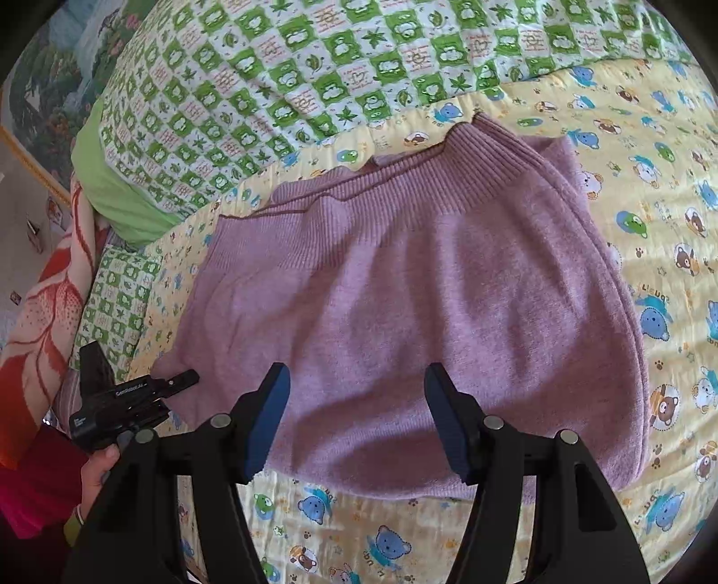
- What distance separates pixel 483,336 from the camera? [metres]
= 0.145
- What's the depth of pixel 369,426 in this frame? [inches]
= 6.7
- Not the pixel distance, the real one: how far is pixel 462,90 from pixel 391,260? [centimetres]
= 25.4
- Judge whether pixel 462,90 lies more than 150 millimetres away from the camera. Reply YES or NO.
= YES
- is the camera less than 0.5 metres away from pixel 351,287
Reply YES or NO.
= YES
